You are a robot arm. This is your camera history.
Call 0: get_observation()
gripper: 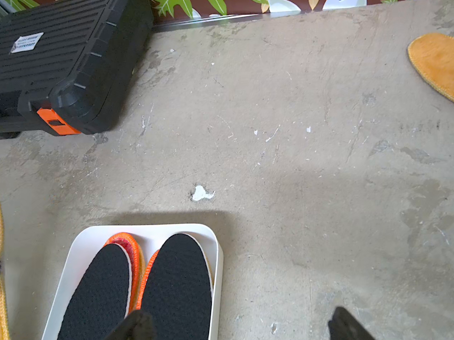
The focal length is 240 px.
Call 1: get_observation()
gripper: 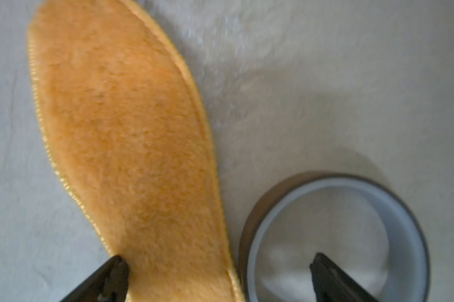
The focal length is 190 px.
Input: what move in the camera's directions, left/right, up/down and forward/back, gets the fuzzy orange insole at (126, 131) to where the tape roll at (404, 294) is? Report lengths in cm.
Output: 13.7 centimetres right, 7.6 centimetres down, 0.3 centimetres forward.
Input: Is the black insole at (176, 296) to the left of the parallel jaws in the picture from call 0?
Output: Yep.
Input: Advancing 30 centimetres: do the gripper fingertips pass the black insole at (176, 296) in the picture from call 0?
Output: Yep.
